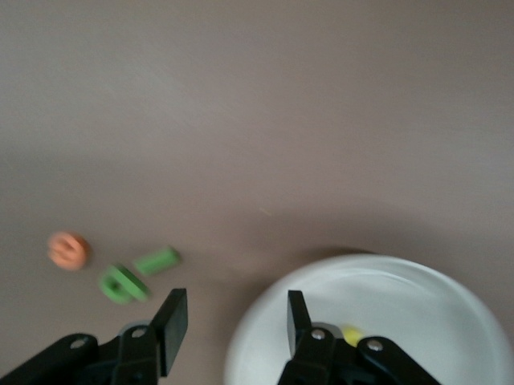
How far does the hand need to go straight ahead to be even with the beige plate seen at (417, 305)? 6.2 centimeters
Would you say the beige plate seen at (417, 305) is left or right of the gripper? Right
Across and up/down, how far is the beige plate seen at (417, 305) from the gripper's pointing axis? Right: 12.9 centimeters / down: 3.2 centimeters
